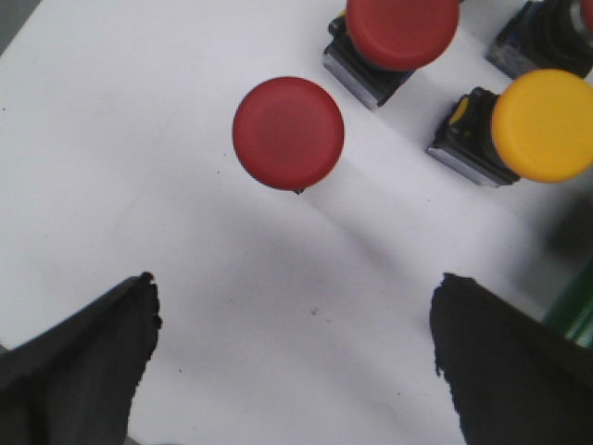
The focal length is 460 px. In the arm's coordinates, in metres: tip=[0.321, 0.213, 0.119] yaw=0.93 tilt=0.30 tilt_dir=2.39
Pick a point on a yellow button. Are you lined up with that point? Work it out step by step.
Yellow button: at (542, 116)
Where the gripper would land: (283, 253)
Gap right in the image ≈ 0.084 m
Gap up in the image ≈ 0.063 m
Image right, in the arm's axes = (cos(yaw), sin(yaw)) = (cos(0.93), sin(0.93)) = (0.598, 0.802)
Image up, in the arm's axes = (-sin(yaw), cos(yaw)) = (-0.802, 0.598)
Move = gap right × image right + gap up × image up = 0.084 × (0.598, 0.802) + 0.063 × (-0.802, 0.598) = (0.000, 0.105) m
Goal = tip + move = (0.321, 0.213) + (0.000, 0.105) = (0.321, 0.318) m
Distance to move = √(0.000² + 0.105²) = 0.105 m
Lined up (within 0.02 m)? 0.105 ≥ 0.02, so no
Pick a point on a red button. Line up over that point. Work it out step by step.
Red button: at (289, 124)
Where the gripper would land: (283, 253)
Gap right in the image ≈ -0.002 m
Gap up in the image ≈ 0.057 m
Image right, in the arm's axes = (cos(yaw), sin(yaw)) = (cos(0.93), sin(0.93)) = (0.598, 0.802)
Image up, in the arm's axes = (-sin(yaw), cos(yaw)) = (-0.802, 0.598)
Move = gap right × image right + gap up × image up = -0.002 × (0.598, 0.802) + 0.057 × (-0.802, 0.598) = (-0.047, 0.032) m
Goal = tip + move = (0.321, 0.213) + (-0.047, 0.032) = (0.274, 0.245) m
Distance to move = √((-0.047)² + 0.032²) = 0.057 m
Lined up already (within 0.02 m)? 0.057 ≥ 0.02, so no
